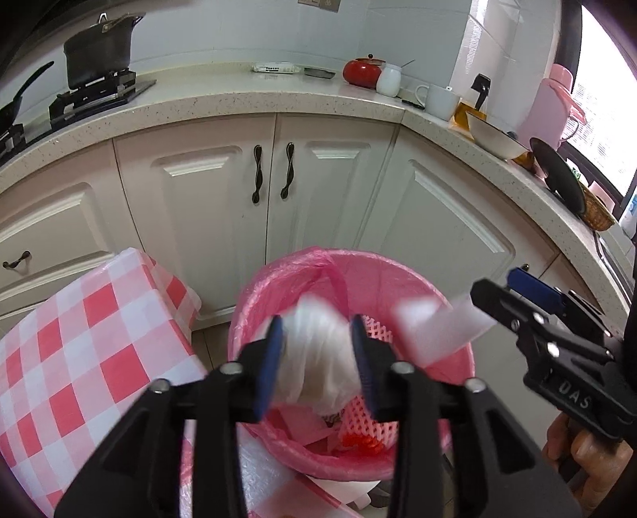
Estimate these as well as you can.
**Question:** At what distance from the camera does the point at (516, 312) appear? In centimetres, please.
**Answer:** 9.5

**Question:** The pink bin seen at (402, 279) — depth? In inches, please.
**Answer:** 11.2

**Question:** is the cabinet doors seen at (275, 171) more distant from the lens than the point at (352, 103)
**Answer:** Yep.

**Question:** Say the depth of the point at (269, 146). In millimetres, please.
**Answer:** 420

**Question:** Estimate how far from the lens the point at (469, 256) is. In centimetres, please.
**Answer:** 43.3

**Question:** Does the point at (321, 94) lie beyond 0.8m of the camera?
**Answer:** Nope.

